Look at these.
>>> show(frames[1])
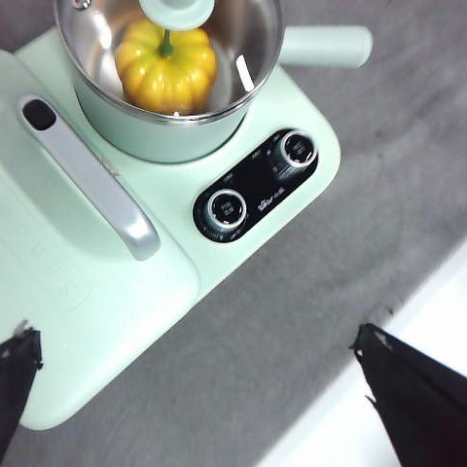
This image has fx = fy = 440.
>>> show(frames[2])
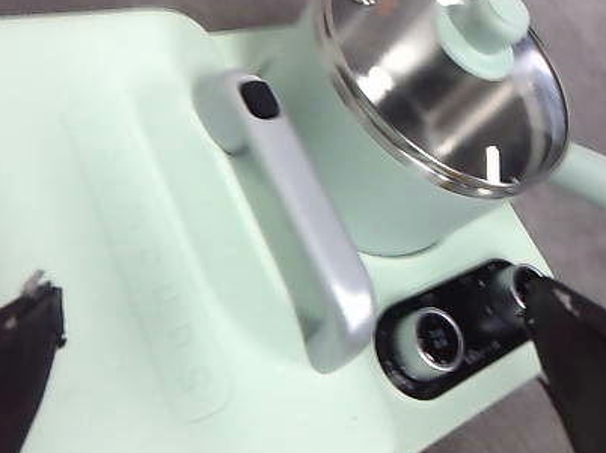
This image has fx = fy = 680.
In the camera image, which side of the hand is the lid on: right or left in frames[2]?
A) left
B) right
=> B
